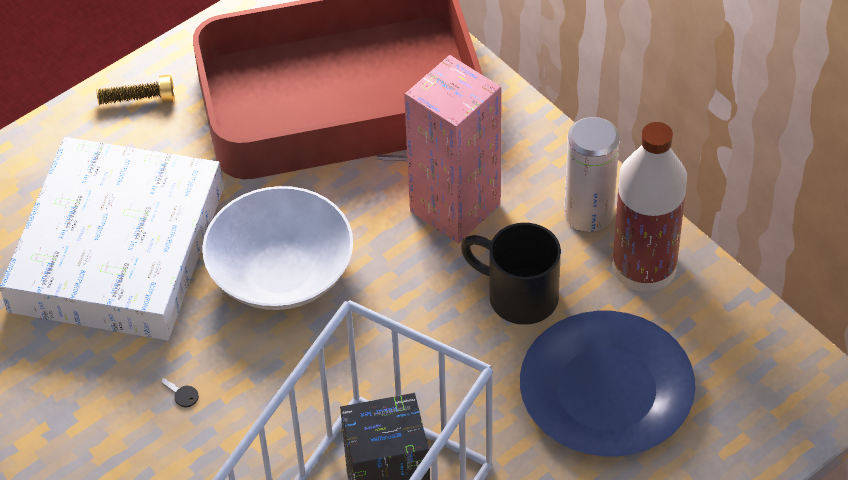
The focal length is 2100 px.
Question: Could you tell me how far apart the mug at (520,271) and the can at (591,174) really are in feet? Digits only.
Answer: 0.4

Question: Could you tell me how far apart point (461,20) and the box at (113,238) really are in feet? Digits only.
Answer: 1.5

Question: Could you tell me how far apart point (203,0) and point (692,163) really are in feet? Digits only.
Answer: 4.4

